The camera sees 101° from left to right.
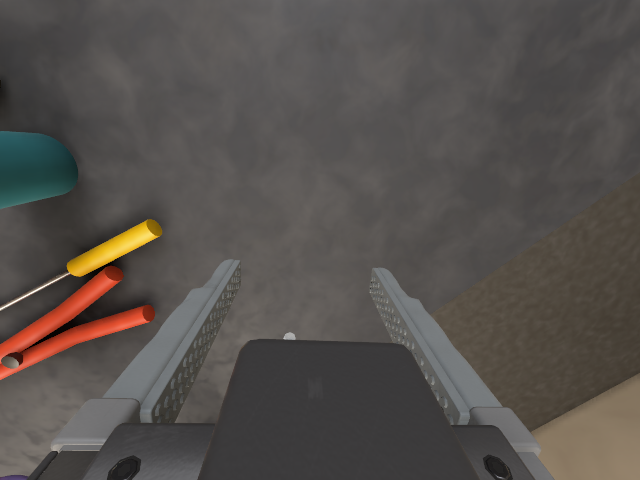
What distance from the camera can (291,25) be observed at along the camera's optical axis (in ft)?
0.835

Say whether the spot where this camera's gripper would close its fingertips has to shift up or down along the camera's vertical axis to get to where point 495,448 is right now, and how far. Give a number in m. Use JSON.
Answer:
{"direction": "down", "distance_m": 0.020}

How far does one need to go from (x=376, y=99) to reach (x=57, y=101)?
1.059 ft

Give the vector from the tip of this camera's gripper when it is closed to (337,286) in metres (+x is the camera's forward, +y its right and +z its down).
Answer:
(0.187, 0.032, 0.040)

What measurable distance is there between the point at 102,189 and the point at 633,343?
247.5 centimetres

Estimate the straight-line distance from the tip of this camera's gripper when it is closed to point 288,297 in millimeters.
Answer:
200

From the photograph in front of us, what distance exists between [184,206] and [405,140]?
263mm

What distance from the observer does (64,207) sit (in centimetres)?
30.0

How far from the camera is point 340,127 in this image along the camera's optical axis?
0.288 m

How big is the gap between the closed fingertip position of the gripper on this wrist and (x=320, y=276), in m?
0.183

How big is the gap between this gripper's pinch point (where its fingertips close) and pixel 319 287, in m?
0.191

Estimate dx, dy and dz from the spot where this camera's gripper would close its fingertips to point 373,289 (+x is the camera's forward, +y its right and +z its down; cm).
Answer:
(-0.5, 4.1, 0.8)

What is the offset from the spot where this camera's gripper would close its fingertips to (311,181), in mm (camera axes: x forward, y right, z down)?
(139, -2, -90)

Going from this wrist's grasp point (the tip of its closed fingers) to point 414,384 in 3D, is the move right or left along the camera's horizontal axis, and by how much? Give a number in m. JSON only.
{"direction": "right", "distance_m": 0.023}

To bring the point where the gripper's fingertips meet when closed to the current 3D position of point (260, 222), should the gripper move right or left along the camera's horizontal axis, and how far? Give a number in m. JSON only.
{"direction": "left", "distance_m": 0.063}

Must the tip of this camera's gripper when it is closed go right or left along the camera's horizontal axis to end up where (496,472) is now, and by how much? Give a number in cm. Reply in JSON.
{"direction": "right", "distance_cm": 4.1}

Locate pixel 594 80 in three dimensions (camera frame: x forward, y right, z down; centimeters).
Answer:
(28.6, 29.6, -17.2)

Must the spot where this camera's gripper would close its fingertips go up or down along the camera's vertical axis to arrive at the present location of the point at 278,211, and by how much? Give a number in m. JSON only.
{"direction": "up", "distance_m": 0.057}

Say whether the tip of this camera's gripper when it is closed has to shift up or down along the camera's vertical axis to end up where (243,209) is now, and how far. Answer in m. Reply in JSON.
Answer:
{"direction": "up", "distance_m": 0.059}

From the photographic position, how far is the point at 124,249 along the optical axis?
0.300m
